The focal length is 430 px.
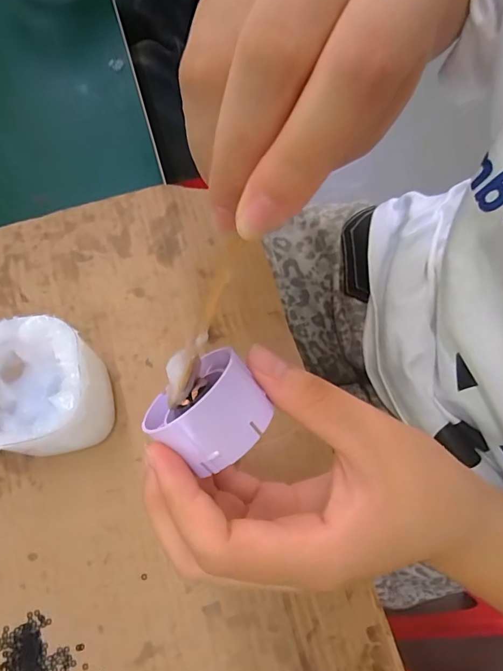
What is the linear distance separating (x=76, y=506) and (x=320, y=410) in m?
0.164

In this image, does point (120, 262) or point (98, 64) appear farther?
point (98, 64)

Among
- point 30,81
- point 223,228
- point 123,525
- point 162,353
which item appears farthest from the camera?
point 30,81

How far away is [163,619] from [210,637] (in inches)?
1.07

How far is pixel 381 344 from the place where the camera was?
39.2 centimetres

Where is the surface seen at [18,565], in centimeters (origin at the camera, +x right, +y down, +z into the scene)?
(-13.5, 13.3, 21.5)

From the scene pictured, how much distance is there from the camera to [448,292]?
345 millimetres

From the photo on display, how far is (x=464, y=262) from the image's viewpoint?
328 mm

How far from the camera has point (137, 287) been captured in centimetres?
28.2

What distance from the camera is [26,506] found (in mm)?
227

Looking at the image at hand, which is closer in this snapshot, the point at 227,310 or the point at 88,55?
the point at 227,310

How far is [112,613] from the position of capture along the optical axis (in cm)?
21.0

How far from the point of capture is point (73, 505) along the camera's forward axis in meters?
0.230

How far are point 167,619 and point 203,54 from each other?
0.811 ft

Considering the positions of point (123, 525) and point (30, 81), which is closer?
point (123, 525)

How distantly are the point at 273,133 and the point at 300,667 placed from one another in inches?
9.62

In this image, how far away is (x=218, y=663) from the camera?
0.205 meters

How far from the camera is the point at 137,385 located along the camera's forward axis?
0.855 ft

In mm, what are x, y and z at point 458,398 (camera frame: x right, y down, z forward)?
(156, 54, 346)

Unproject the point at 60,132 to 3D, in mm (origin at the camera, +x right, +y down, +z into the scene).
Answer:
(-273, -275, 612)

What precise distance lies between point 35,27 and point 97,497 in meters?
0.490

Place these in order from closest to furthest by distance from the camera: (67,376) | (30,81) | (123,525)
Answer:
1. (67,376)
2. (123,525)
3. (30,81)

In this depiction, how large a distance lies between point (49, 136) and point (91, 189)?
0.382ft
